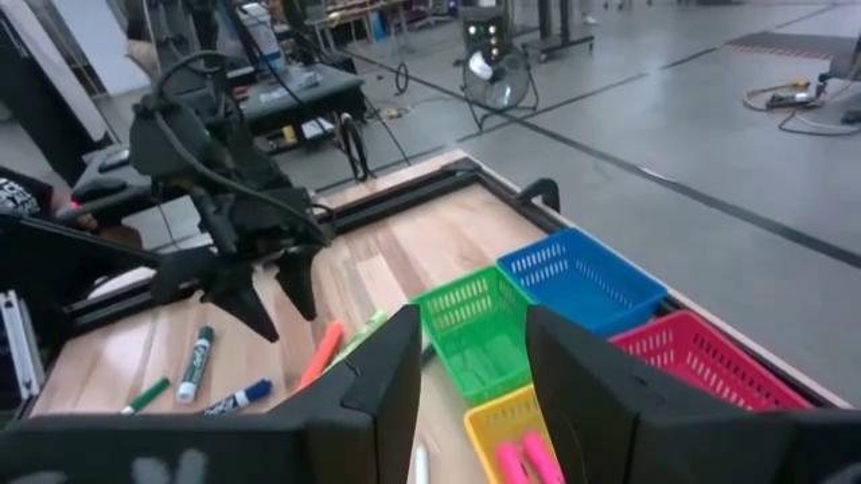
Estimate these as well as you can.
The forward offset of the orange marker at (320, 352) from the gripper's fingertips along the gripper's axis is 13 inches.
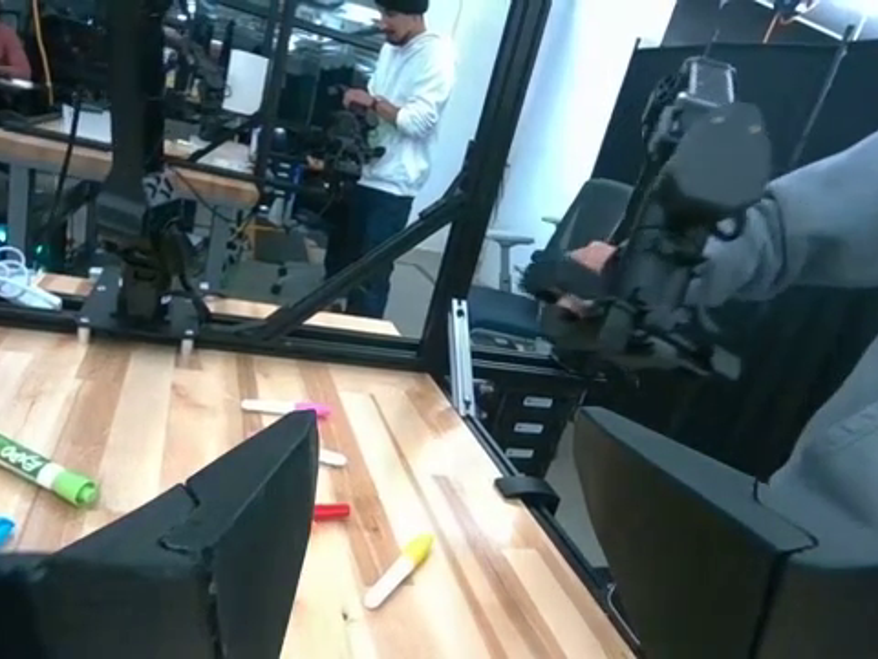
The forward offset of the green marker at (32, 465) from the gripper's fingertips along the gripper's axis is 10 inches.
